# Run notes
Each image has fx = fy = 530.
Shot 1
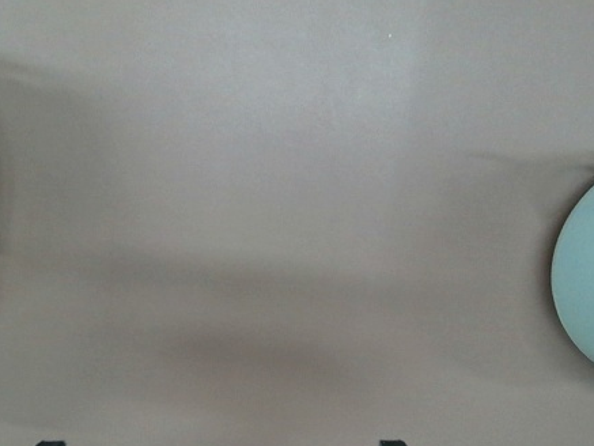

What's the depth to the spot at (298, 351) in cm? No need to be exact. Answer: 59cm.
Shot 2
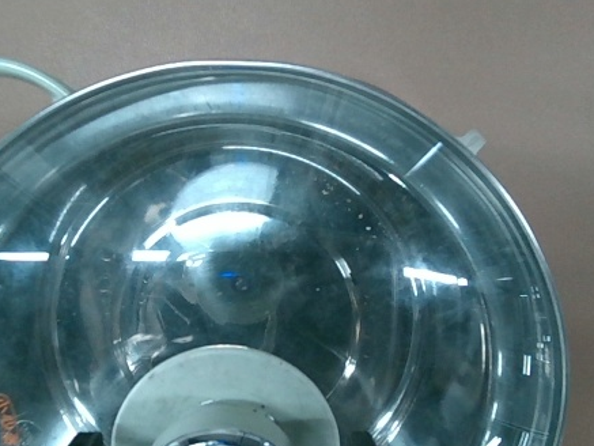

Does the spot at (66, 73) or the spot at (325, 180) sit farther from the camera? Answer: The spot at (66, 73).
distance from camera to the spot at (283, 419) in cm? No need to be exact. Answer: 15cm.
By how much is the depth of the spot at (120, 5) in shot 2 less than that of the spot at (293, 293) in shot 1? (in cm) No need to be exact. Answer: 29cm.
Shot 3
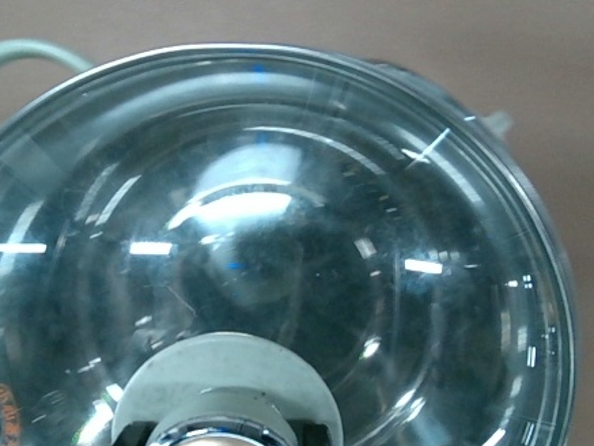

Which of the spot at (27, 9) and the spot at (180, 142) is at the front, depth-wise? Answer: The spot at (180, 142).
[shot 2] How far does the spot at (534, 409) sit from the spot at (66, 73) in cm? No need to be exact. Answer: 28cm.
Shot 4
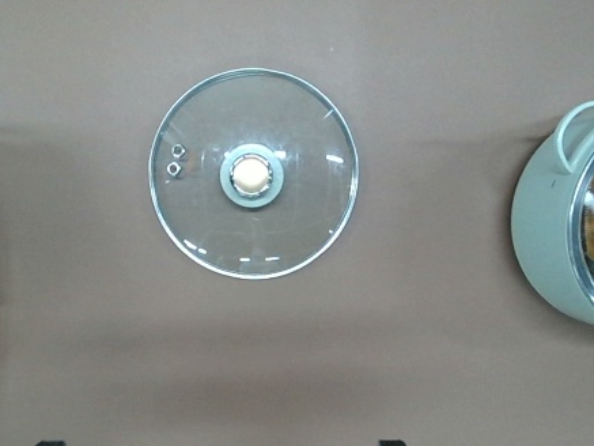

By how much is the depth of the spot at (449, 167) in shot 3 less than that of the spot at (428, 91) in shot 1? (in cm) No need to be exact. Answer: 38cm.
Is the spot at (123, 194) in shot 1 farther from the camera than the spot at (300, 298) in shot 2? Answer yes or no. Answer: Yes.
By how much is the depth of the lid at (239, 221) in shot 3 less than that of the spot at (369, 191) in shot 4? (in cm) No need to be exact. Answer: 44cm.
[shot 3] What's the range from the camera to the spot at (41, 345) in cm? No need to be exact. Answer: 19cm.
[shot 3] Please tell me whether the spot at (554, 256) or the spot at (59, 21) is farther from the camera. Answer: The spot at (59, 21).
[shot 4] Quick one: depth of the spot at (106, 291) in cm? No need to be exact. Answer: 61cm.
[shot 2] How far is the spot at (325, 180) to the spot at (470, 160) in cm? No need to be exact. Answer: 5cm.
